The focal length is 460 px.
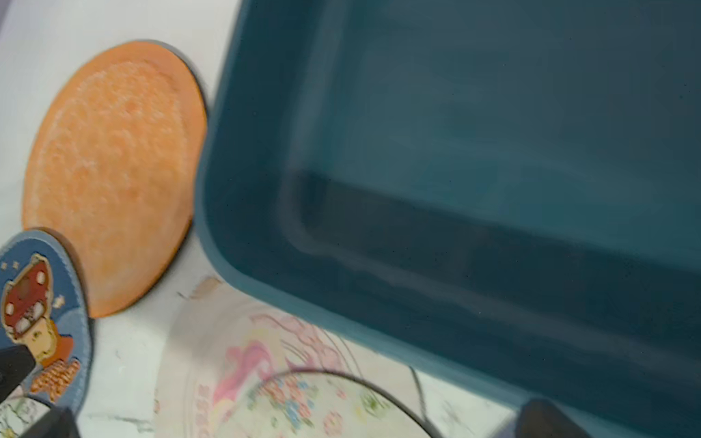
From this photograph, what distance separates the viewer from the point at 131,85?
365 millimetres

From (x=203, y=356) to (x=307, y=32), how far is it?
210 millimetres

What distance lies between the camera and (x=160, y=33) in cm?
37.0

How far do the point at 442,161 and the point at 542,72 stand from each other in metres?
0.065

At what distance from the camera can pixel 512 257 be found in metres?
0.238

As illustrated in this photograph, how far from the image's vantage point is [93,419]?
332mm

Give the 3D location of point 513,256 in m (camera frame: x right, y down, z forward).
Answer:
(0.077, 0.016, 0.238)

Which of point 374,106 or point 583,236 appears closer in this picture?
point 583,236

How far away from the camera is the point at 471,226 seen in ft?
0.811

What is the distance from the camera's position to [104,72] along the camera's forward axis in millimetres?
381

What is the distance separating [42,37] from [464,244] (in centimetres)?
46.7

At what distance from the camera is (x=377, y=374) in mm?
263

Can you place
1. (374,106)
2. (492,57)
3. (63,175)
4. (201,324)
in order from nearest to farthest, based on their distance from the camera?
(492,57), (374,106), (201,324), (63,175)

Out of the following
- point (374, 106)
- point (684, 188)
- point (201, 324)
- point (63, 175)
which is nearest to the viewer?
point (684, 188)

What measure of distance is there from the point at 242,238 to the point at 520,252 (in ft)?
0.460

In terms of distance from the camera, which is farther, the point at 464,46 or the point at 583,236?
the point at 464,46

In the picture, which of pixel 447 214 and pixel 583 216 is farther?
pixel 447 214

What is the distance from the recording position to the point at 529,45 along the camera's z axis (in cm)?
25.0

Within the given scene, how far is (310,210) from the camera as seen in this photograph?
285 millimetres

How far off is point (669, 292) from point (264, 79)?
21.9 cm

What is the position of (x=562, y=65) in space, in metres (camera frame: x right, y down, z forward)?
(0.106, -0.073, 0.242)

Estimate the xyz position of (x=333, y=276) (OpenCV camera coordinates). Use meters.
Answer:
(-0.011, 0.029, 0.262)

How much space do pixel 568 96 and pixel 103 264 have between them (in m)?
0.331
